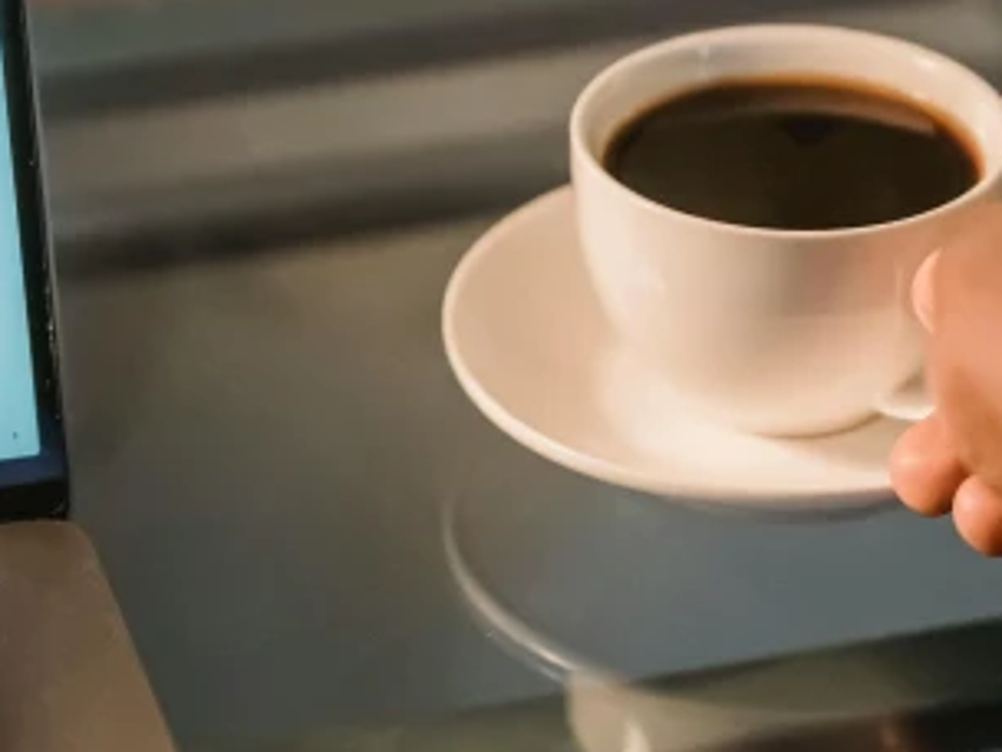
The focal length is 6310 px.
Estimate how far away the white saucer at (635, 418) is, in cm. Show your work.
Opposite edges: (492, 227), (881, 501)
Real size ≈ 9.9 cm
Size in pixels = √((881 - 492)² + (501 - 227)²) = 476 px
Distance = focal length · real size / size in pixels = 6310 · 9.9 / 476 = 131.2 cm
